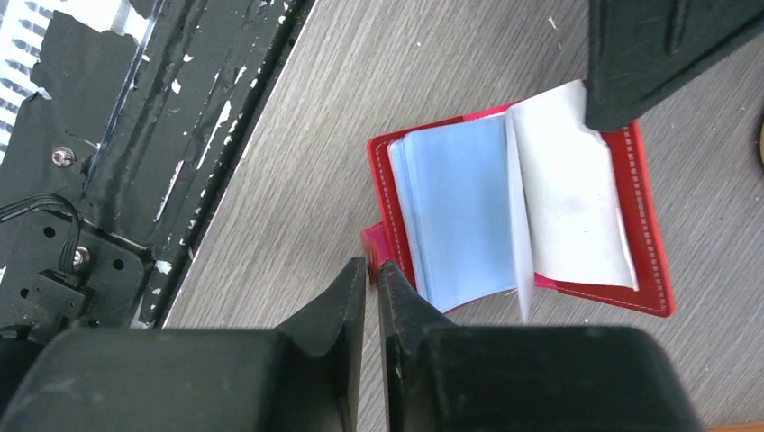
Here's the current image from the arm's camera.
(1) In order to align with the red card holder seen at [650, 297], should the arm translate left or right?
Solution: Right
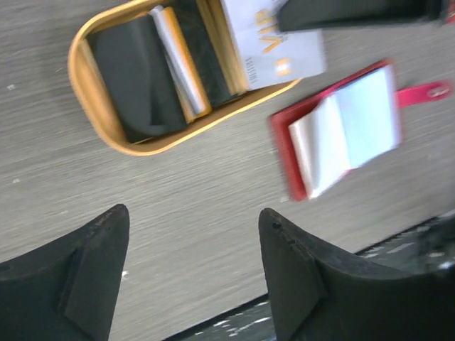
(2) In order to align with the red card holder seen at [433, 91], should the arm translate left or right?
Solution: Right
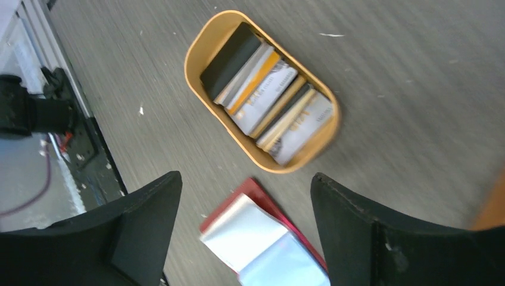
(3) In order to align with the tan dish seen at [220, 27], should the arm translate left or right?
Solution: Left
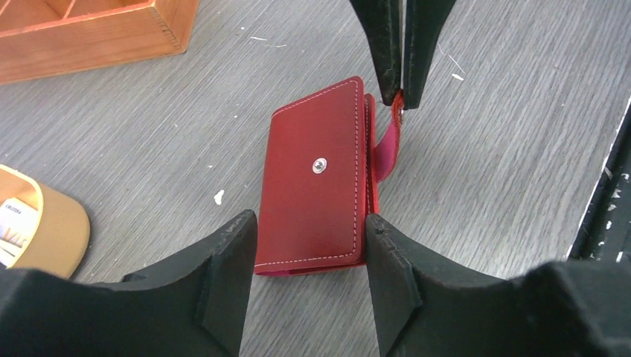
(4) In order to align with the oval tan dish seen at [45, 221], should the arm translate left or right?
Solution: Left
